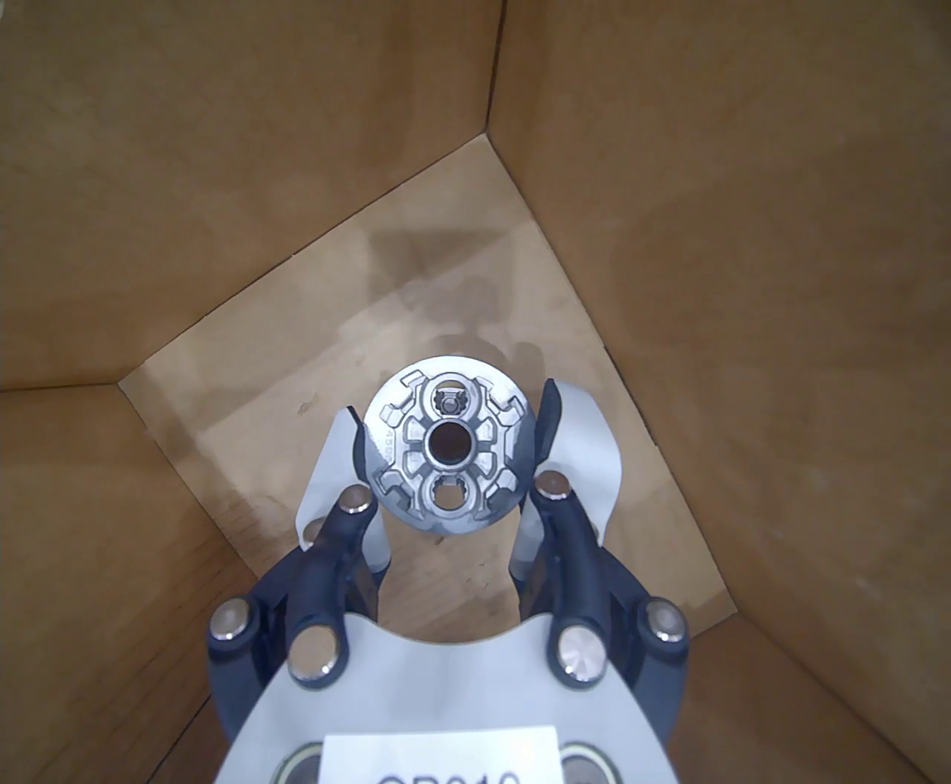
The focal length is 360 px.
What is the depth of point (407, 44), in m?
0.093
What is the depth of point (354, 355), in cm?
17.4
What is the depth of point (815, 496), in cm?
9.8
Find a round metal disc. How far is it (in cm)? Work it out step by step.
Pixel: (485, 445)
Edge pixels: (449, 355), (449, 534)
Span in pixels = 534 - 355 = 179 px
Actual span ≈ 5.5 cm
Distance = focal length * actual span / span in pixels = 360 * 5.5 / 179 = 11.1 cm
